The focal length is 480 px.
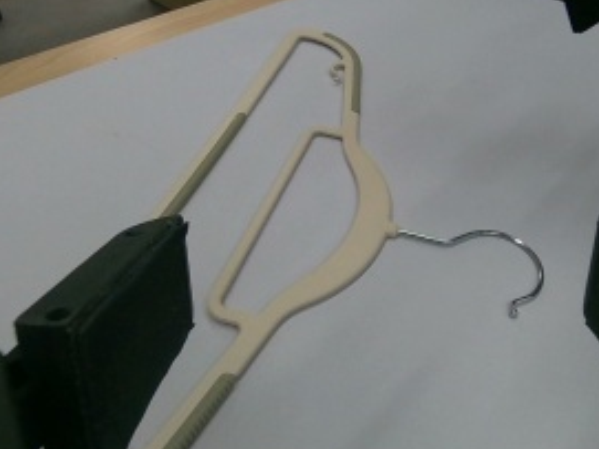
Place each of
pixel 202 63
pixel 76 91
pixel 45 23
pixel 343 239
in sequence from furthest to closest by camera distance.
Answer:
pixel 45 23
pixel 202 63
pixel 76 91
pixel 343 239

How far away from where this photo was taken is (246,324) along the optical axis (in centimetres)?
21.6

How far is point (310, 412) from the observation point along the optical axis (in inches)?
7.52

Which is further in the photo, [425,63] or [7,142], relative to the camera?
[425,63]

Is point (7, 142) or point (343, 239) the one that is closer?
point (343, 239)

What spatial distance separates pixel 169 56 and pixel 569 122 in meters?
0.310

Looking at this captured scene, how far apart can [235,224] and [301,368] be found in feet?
0.300

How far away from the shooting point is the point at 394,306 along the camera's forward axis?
0.223m

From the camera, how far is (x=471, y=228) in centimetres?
25.4

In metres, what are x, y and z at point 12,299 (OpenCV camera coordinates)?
(-0.133, 0.035, 0.234)

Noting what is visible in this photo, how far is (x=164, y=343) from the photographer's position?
86mm

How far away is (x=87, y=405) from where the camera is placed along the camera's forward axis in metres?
0.066

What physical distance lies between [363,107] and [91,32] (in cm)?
171.9

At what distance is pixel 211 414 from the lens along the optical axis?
0.191 metres

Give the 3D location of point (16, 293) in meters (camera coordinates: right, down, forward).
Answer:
(-0.132, 0.032, 0.237)

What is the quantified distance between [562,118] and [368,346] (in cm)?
23.2

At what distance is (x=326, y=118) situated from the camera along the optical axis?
33.0cm

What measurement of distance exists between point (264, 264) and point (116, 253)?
16.2cm

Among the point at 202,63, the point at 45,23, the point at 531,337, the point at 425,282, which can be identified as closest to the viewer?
the point at 531,337

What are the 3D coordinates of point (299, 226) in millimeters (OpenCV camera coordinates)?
(1, 1, 261)

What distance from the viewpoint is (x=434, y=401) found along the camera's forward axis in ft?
0.626

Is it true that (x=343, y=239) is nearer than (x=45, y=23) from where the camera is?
Yes

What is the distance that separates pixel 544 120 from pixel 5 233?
0.341m
